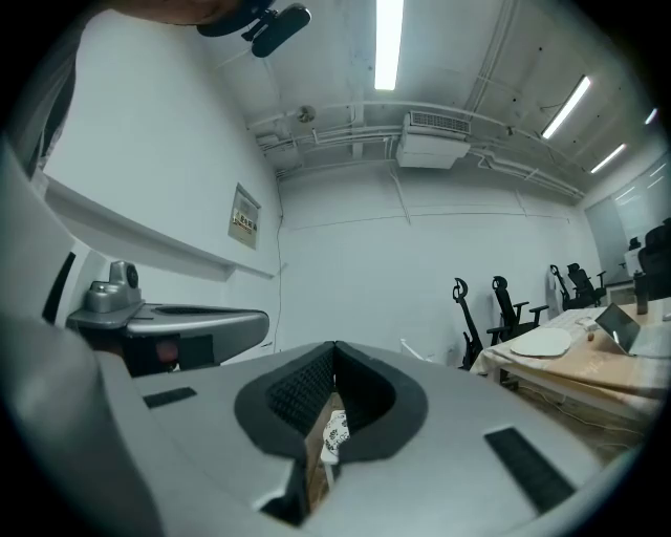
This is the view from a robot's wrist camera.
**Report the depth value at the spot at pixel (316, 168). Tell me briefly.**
It's 1.97 m away.

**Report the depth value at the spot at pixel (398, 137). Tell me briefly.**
It's 1.58 m away.

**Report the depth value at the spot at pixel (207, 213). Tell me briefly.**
It's 0.85 m away.

